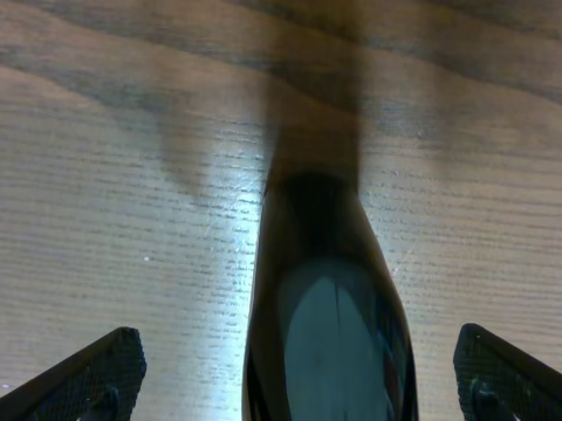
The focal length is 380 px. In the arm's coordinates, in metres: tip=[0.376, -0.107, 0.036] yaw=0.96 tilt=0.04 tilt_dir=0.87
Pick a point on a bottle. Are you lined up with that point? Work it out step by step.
Bottle: pixel (329, 360)
Where the gripper would land: (282, 243)
Offset right in the picture ≈ 0.007 m
Offset up in the picture ≈ 0.023 m (measured in the arm's xy plane; from this camera angle, the point appears below the landing spot)
Picture right, in the arm's axes = (cos(yaw), sin(yaw)) = (cos(0.96), sin(0.96)) = (0.574, 0.819)
Picture up, in the arm's axes = (-sin(yaw), cos(yaw)) = (-0.819, 0.574)
Move = offset right * picture right + offset up * picture up = 0.007 * (0.574, 0.819) + 0.023 * (-0.819, 0.574) = (-0.015, 0.019) m
Target = tip + move = (0.376, -0.107) + (-0.015, 0.019) = (0.361, -0.088) m
Length of the move = sqrt((-0.015)^2 + 0.019^2) = 0.024 m
Lined up (within 0.02 m)? 0.024 >= 0.02, so no
